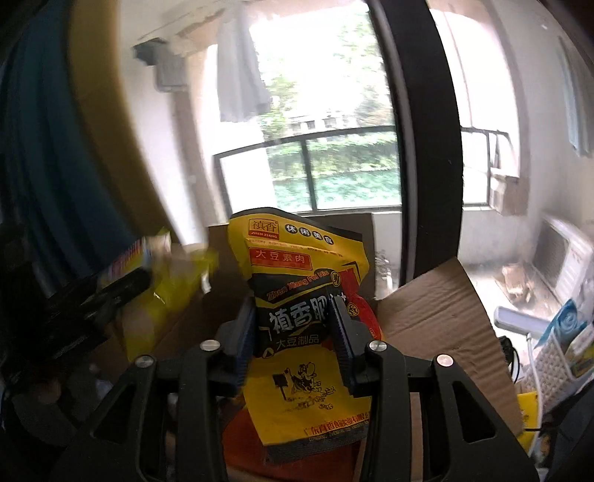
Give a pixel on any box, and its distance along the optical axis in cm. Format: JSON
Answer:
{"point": [438, 319], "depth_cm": 17.0}
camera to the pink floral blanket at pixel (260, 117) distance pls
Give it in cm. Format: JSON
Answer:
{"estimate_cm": null}
